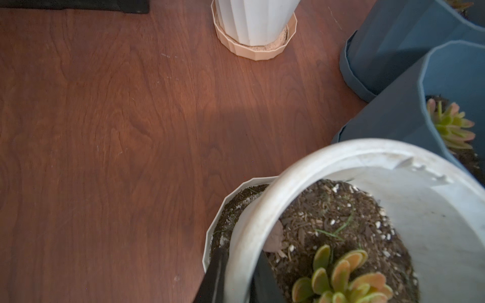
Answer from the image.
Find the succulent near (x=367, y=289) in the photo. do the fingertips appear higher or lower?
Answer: higher
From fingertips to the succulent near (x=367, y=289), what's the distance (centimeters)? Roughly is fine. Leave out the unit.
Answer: 9
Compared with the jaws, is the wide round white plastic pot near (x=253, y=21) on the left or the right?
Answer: right
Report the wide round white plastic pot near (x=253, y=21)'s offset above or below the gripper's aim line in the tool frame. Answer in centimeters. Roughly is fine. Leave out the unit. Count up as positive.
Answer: +13
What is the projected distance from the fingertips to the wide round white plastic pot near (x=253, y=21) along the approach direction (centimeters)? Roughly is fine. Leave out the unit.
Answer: 20
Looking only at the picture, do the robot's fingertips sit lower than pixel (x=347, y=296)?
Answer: no
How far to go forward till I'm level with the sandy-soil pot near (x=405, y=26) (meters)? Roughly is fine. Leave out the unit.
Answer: 0.15
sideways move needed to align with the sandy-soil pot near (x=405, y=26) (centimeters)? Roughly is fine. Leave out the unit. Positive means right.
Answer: +17
